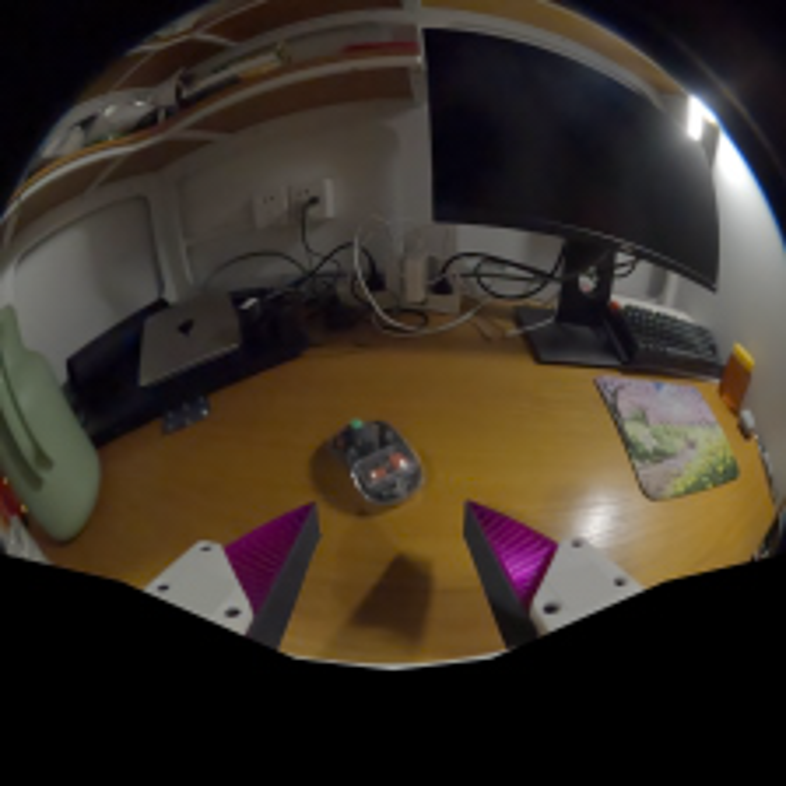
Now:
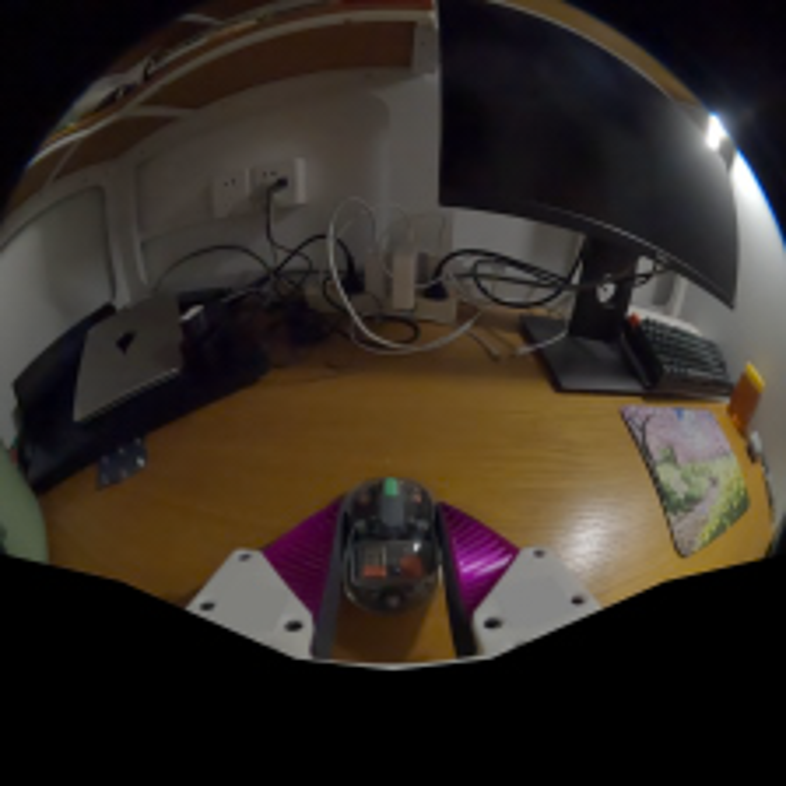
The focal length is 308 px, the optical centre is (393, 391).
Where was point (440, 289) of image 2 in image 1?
[446, 285]
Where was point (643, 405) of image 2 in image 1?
[620, 376]
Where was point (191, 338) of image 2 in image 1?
[248, 322]
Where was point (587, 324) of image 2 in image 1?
[573, 312]
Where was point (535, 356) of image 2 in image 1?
[523, 337]
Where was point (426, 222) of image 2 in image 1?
[434, 231]
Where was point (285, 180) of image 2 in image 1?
[317, 198]
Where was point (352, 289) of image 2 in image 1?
[375, 287]
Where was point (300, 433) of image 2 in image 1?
[333, 388]
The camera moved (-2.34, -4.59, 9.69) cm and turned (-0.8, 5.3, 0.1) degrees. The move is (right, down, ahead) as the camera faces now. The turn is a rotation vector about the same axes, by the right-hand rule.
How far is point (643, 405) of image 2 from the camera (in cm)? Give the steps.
Same point in image 1: (620, 376)
Lens distortion: too large to triangulate
Depth by eye ≈ 30.2 cm
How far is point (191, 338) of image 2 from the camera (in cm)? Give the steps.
Same point in image 1: (248, 322)
Lens distortion: too large to triangulate
Depth by eye ≈ 26.7 cm
